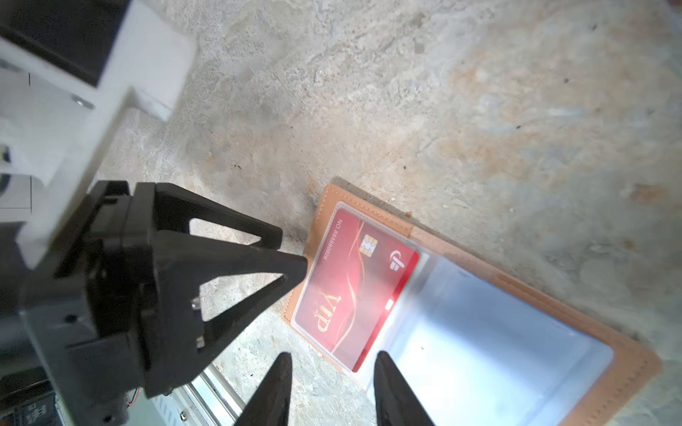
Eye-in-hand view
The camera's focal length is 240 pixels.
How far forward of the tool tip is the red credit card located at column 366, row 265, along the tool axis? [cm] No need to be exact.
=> 6
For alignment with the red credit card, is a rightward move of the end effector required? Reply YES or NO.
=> YES
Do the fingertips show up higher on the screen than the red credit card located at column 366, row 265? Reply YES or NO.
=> NO
